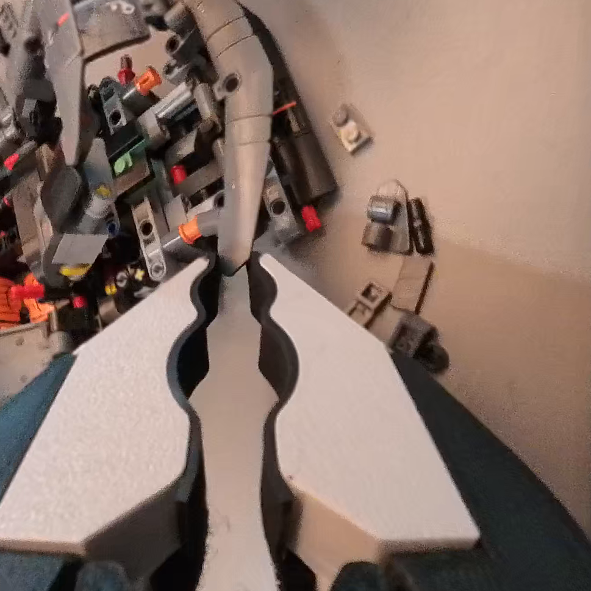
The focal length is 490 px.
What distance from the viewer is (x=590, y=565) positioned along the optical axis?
6.4cm

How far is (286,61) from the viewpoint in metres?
0.18

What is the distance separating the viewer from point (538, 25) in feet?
0.50

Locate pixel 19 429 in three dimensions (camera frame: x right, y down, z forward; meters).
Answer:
(-0.044, 0.022, 0.073)

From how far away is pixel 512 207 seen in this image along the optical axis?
5.76 inches

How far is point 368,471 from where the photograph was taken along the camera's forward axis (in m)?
0.07

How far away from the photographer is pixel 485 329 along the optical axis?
144 mm

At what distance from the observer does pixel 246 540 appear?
0.16m

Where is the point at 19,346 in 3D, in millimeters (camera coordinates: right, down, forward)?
(-100, 19, 164)

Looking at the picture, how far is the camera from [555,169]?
0.14 metres

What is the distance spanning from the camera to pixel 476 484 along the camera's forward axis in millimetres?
73
